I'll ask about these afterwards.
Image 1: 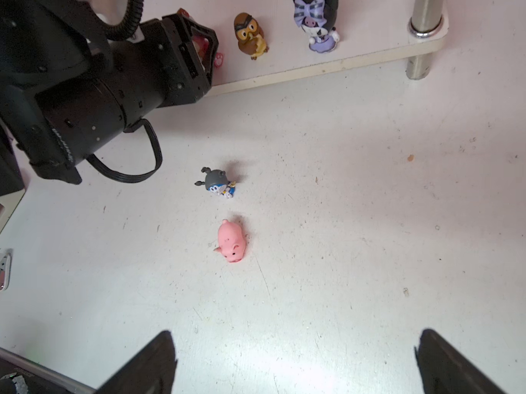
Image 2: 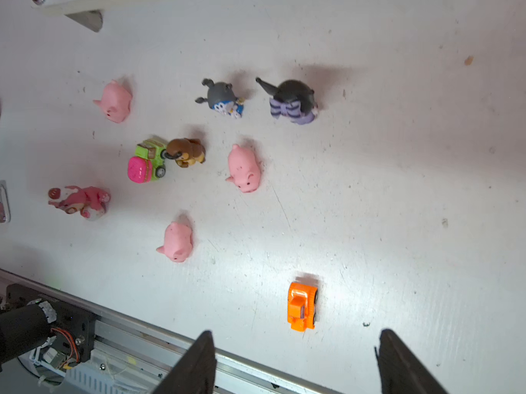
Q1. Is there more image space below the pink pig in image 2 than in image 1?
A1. yes

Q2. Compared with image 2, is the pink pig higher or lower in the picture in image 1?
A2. lower

